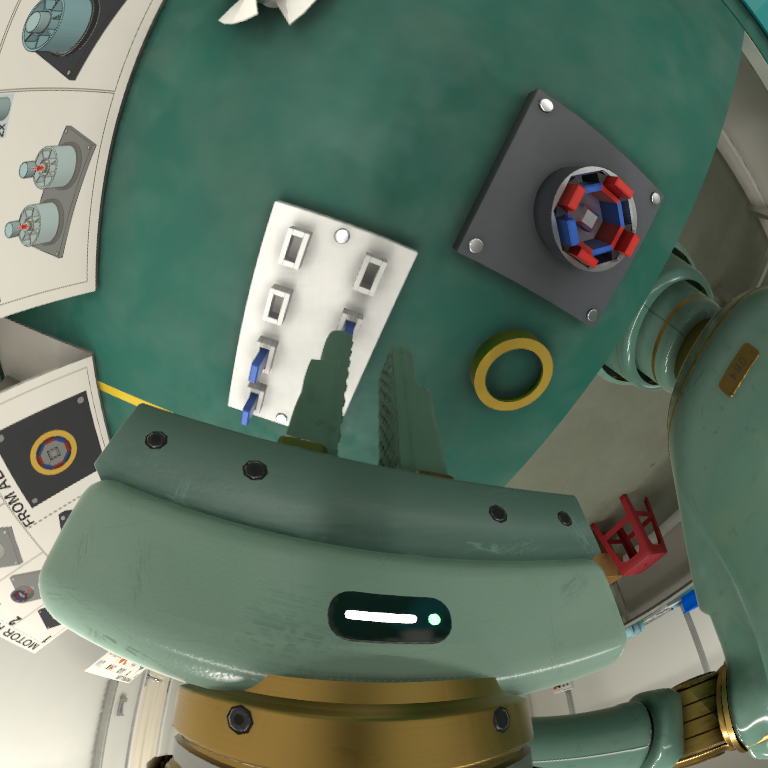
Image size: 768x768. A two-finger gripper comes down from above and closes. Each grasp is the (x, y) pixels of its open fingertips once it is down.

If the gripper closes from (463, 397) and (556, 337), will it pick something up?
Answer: Yes

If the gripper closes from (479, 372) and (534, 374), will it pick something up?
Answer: No

